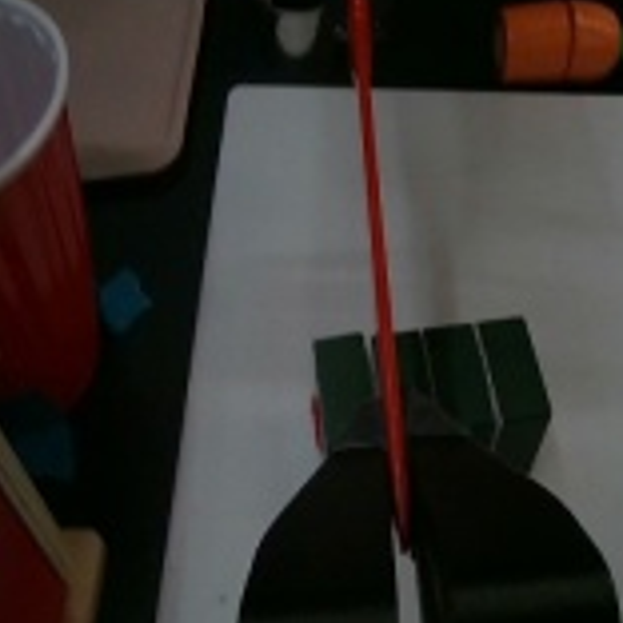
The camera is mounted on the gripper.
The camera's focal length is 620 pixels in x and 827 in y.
In camera coordinates, the white cutting board near (605, 297) has a depth of 29.7 cm.
The distance of the spot at (89, 193) from the white cutting board near (605, 297) is about 27.2 cm.
The spot at (537, 233) sits 31.9 cm from the camera.
The depth of the spot at (189, 321) is 29.9 cm.
From where the picture was taken, the spot at (165, 549) is about 24.6 cm away.
Between the spot at (73, 489) and the spot at (185, 241), the more distant from the lens is the spot at (185, 241).
Relative to the camera, the spot at (89, 193) sits at a depth of 34.3 cm.
The z-distance from the camera to the spot at (273, 53) is 39.9 cm.
